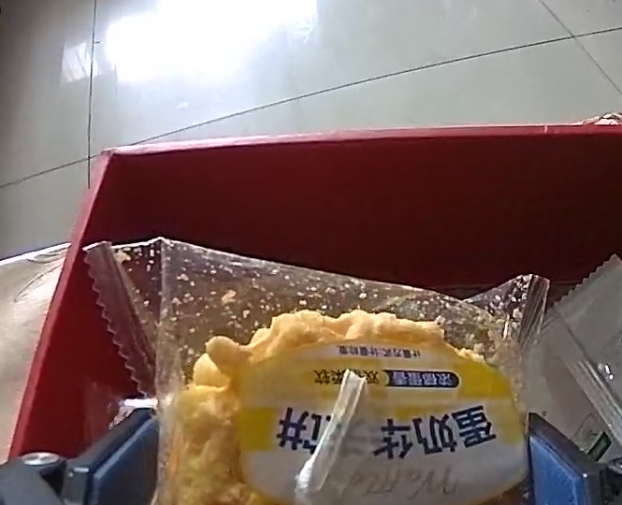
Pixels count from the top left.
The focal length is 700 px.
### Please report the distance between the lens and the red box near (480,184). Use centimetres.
From the viewpoint of this photo, the red box near (480,184) is 21.1 centimetres away.

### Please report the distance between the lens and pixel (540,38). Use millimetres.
The range from the camera to pixel (540,38) is 771 millimetres.

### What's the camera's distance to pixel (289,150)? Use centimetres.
In this image, the depth of pixel (289,150) is roughly 20.9 centimetres.

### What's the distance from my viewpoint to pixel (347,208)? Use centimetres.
Relative to the camera, pixel (347,208) sits at a depth of 22.3 centimetres.

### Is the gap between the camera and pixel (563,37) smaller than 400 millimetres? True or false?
False

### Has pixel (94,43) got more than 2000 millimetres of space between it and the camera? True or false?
False

